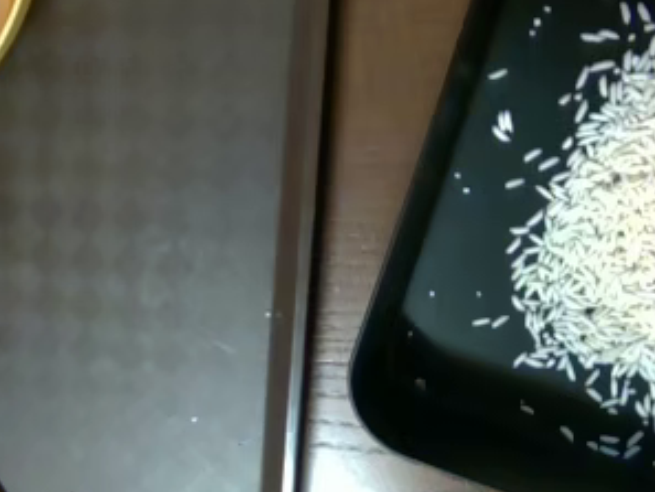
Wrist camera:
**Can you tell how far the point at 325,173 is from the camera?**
256 millimeters

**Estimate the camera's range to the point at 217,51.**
253 millimeters

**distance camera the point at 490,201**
247 millimeters

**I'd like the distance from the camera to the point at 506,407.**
255 millimeters

